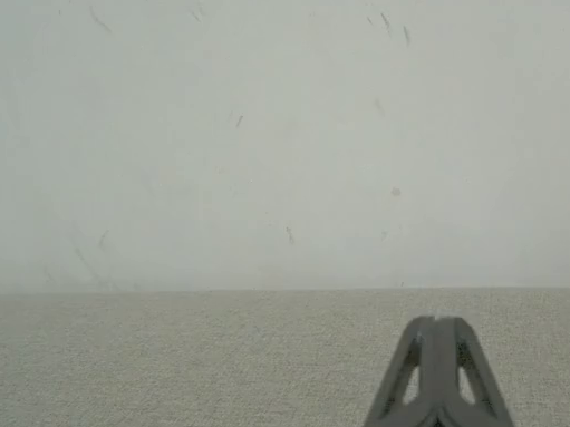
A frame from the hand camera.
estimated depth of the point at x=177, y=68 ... 0.60 m
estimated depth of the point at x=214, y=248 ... 0.67 m
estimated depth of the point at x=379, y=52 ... 0.52 m
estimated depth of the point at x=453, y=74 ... 0.51 m
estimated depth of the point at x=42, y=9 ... 0.62 m
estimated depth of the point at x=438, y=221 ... 0.56 m
